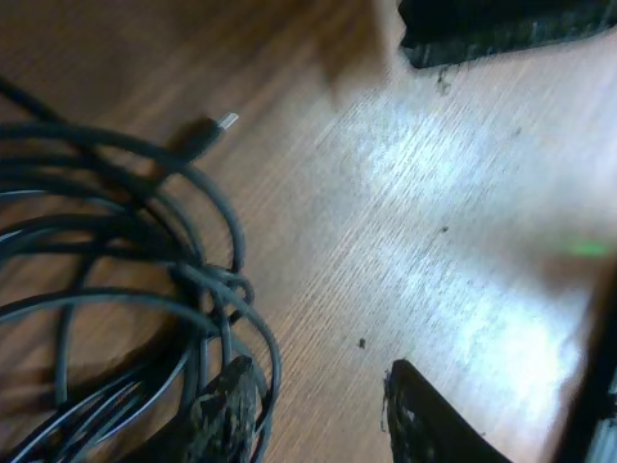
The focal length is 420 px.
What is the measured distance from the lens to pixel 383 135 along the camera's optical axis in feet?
0.654

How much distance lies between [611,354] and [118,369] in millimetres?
359

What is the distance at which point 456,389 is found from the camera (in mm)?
235

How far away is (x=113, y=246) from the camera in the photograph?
0.142 meters

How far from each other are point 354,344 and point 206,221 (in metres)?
0.090

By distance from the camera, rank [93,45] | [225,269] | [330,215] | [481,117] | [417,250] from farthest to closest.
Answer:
1. [481,117]
2. [417,250]
3. [330,215]
4. [225,269]
5. [93,45]

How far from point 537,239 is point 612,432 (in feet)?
0.553

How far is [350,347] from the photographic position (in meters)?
0.194

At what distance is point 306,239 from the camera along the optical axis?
7.09 inches

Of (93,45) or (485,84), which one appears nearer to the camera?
(93,45)

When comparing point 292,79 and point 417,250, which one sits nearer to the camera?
point 292,79

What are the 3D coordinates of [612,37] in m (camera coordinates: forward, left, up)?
(0.318, -0.243, 0.155)

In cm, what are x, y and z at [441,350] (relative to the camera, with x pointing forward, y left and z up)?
(22.7, -7.4, -6.6)

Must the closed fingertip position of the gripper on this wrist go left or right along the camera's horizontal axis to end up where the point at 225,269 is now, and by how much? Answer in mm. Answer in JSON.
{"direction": "left", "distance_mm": 36}

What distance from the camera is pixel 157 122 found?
147 millimetres

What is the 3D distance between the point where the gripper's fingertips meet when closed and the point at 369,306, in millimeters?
107

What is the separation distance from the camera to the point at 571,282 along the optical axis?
11.72 inches

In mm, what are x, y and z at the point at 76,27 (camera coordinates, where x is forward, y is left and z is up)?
(134, 73, 64)

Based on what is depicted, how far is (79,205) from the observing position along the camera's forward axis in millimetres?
136

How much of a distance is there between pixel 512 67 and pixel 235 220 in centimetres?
20.2

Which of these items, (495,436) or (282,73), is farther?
(495,436)

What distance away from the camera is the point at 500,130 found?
0.809ft

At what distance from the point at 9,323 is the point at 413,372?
11.9 cm

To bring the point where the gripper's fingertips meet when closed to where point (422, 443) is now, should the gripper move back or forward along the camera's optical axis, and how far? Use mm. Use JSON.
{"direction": "back", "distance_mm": 28}

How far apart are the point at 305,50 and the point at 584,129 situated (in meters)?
0.242

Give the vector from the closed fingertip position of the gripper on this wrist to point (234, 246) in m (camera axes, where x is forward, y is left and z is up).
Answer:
(0.068, 0.033, 0.028)

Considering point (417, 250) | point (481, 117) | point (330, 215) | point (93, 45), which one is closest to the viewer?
point (93, 45)
